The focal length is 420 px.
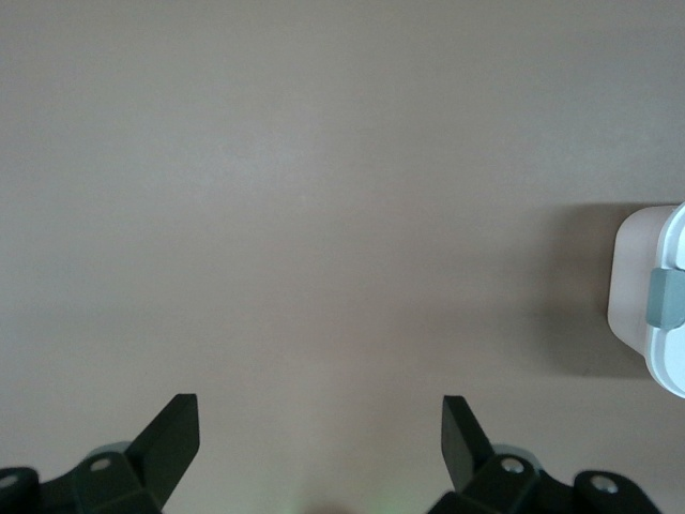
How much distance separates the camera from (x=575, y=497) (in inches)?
3.79

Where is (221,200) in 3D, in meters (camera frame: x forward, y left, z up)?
(0.615, 0.185, 0.090)

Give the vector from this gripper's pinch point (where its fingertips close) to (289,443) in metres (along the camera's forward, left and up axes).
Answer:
(0.499, 0.080, -0.230)

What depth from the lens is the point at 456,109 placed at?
0.576 m

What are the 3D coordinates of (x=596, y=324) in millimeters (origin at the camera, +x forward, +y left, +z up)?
(606, -369, -93)

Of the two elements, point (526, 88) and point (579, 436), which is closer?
point (526, 88)

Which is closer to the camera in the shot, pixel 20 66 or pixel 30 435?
pixel 20 66

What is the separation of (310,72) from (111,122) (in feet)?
0.999

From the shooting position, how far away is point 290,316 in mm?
633

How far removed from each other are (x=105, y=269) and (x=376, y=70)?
1.659 ft

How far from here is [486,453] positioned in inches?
4.51

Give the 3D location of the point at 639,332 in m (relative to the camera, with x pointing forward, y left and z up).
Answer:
(0.503, -0.359, -0.087)

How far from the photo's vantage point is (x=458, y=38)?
0.562 meters

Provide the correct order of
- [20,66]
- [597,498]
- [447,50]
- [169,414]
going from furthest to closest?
[20,66]
[447,50]
[169,414]
[597,498]

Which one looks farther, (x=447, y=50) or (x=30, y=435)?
(x=30, y=435)

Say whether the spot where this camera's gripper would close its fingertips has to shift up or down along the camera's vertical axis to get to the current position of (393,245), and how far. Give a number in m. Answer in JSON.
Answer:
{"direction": "up", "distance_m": 0.085}

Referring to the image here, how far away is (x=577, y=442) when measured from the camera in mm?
633

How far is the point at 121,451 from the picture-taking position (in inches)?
4.54

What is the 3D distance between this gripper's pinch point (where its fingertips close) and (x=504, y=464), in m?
0.079

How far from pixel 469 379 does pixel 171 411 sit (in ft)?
1.862

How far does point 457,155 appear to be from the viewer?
0.585 meters

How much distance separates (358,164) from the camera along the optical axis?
0.595 metres

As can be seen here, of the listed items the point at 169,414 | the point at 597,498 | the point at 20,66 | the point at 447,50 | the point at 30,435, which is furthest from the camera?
the point at 30,435

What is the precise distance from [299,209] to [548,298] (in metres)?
0.388

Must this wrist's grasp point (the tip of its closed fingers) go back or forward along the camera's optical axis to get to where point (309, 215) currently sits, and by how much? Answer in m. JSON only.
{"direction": "forward", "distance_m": 0.446}

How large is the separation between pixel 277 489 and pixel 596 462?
506mm

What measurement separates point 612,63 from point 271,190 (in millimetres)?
500
